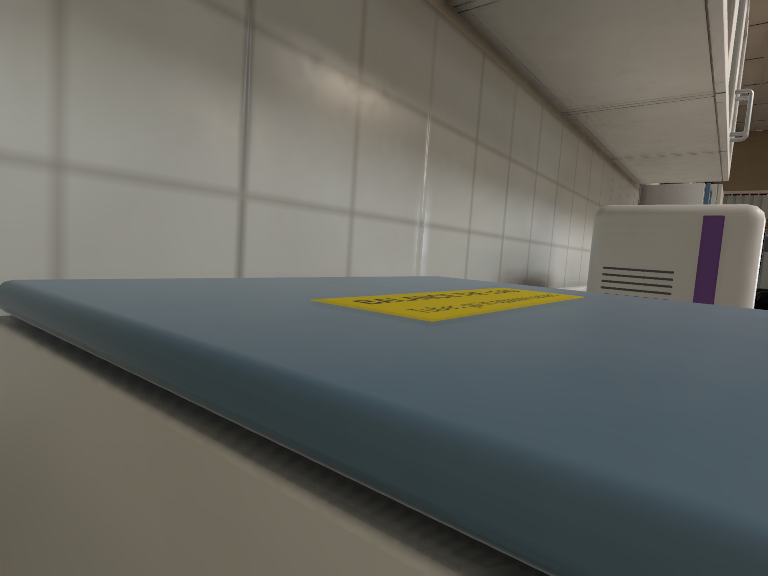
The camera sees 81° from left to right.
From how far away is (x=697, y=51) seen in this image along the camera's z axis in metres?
0.745

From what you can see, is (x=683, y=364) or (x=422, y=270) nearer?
(x=683, y=364)

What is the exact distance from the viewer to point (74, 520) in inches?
5.16

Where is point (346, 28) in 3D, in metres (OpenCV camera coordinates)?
(-0.042, -0.287, 0.499)

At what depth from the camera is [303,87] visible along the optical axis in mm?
461

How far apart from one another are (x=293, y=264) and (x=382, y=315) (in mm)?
331

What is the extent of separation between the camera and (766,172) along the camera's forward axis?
5.113 metres

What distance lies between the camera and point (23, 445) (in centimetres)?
16.0

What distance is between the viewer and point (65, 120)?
0.996 feet

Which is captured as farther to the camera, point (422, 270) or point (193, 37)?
point (422, 270)

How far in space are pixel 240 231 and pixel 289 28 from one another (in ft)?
0.674

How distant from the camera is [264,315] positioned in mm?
142

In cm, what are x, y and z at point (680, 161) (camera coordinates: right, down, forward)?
(99.1, -42.3, 150.8)

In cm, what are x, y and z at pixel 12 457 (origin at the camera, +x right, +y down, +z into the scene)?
(-13.9, 6.3, 16.8)

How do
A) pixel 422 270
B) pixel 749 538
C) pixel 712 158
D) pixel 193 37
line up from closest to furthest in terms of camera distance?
pixel 749 538 → pixel 193 37 → pixel 422 270 → pixel 712 158

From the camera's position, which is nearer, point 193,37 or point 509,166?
point 193,37

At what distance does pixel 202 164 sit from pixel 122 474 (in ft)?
1.066

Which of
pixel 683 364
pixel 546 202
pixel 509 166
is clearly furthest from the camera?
pixel 546 202

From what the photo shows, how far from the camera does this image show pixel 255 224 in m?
0.432

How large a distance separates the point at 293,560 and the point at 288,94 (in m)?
0.449

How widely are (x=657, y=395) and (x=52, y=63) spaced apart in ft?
1.245

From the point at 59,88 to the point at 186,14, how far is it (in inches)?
4.72

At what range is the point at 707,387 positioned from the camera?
0.090 m
